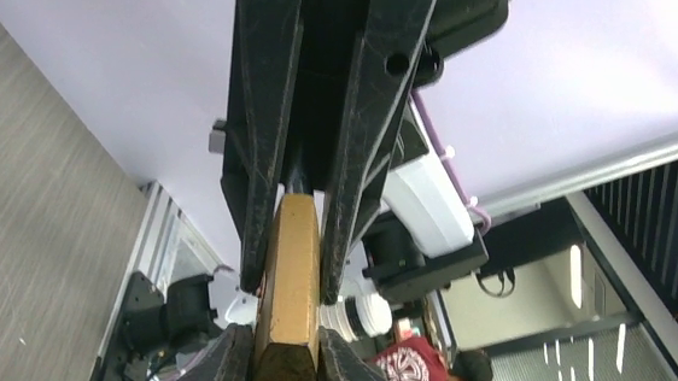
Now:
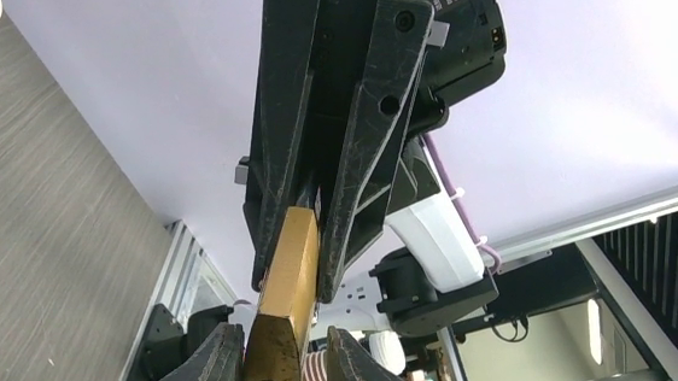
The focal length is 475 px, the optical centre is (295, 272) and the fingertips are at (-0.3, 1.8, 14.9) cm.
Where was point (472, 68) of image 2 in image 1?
[473, 15]
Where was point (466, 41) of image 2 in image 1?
out of view
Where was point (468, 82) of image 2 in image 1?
[467, 31]
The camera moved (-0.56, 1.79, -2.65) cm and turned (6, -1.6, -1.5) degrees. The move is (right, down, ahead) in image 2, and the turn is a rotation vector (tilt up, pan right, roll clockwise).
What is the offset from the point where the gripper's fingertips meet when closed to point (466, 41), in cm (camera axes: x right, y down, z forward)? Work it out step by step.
In image 1: out of view, so can't triangulate
Estimated depth ≈ 26.6 cm
Right of the camera ≈ 9.7 cm
Down from the camera ≈ -13.1 cm
From the fingertips = (right, down, depth) − fingertips = (9.7, -13.1, 26.6) − (-0.3, 1.8, 14.9) = (10.0, -14.9, 11.7) cm
Would closing now pinch that exact spot? no
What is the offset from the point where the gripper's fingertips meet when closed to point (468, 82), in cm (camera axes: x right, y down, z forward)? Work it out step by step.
In image 1: (467, 31)
Lens distortion: small, but the parallax is too slight for a reliable depth
Estimated depth ≈ 28.1 cm
Right of the camera ≈ 10.3 cm
Down from the camera ≈ -11.4 cm
From the fingertips = (right, down, depth) − fingertips = (10.3, -11.4, 28.1) − (-0.3, 1.8, 14.9) = (10.6, -13.2, 13.2) cm
Would closing now pinch that exact spot? no
